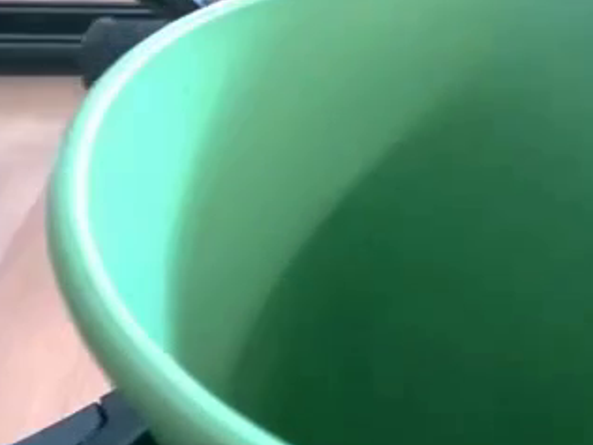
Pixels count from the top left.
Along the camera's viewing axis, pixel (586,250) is 10.3 centimetres out.
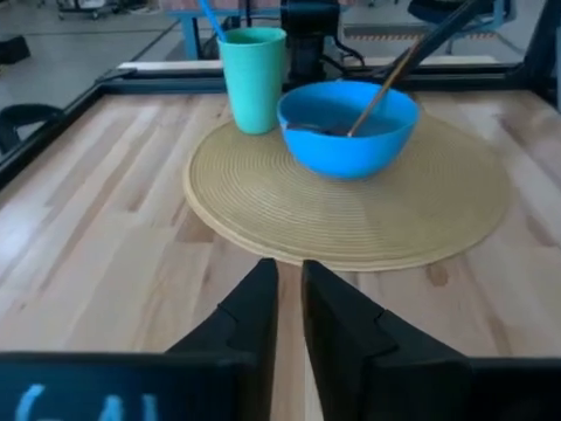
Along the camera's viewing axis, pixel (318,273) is 9.6 centimetres out.
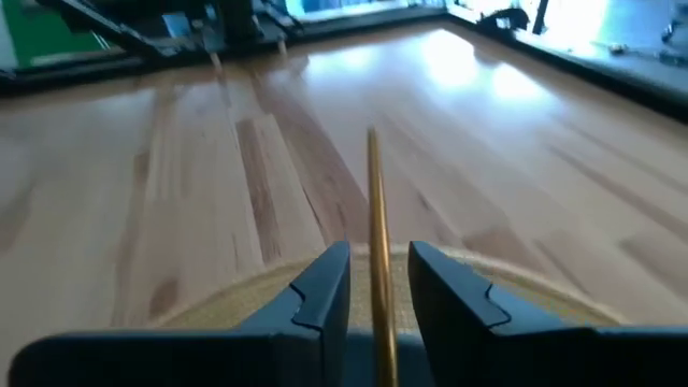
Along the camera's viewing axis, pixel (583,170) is 29.3 centimetres out.
